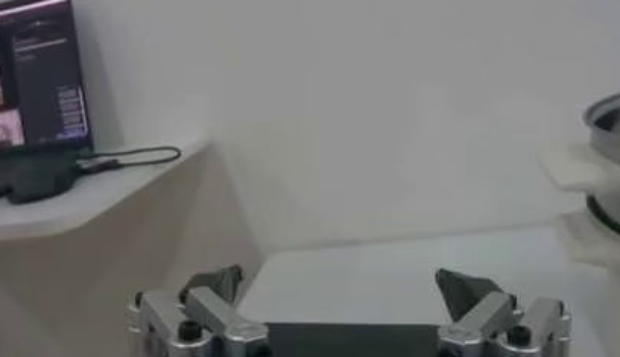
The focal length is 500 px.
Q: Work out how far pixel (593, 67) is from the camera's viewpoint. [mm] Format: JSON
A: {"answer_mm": 651}
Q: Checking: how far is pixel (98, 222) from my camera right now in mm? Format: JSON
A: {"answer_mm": 877}
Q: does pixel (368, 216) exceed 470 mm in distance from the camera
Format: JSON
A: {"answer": true}
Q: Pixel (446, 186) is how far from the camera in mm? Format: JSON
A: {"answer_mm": 734}
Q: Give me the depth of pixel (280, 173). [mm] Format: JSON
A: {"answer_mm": 784}
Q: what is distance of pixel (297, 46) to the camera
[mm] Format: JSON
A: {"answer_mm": 725}
